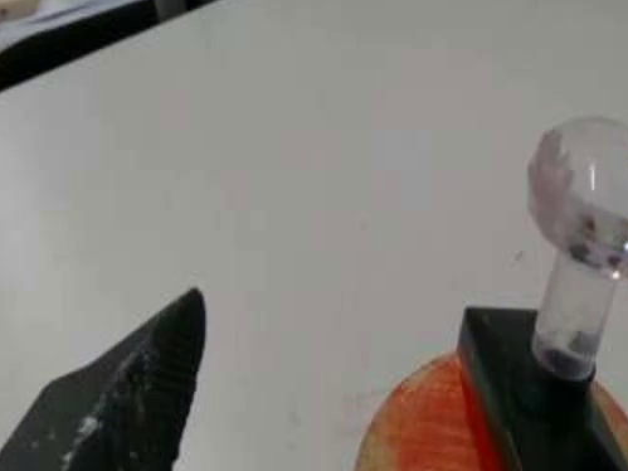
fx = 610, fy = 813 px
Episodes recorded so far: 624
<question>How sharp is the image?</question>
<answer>Rather soft and slightly blurry.</answer>
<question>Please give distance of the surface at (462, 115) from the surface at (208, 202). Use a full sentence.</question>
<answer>The Euclidean distance from the surface at (462, 115) to the surface at (208, 202) measures 4.9 inches.</answer>
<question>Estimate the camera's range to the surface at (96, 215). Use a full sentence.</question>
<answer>Along the camera's viewing axis, the surface at (96, 215) is 11.5 inches out.</answer>
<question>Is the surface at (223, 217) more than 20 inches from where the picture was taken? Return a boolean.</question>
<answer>false</answer>
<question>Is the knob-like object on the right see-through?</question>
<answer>Yes, it's clear.</answer>
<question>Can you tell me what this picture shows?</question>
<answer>A pale tabletop with a dark gripper finger at the lower left and, at the lower right, a clear round-topped object next to a black block over a round reddish-orange item.</answer>
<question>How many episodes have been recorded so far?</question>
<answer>So far, 624 episodes have been recorded.</answer>
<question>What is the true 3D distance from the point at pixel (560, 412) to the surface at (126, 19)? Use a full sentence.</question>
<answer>The point at pixel (560, 412) and the surface at (126, 19) are 26.4 inches apart.</answer>
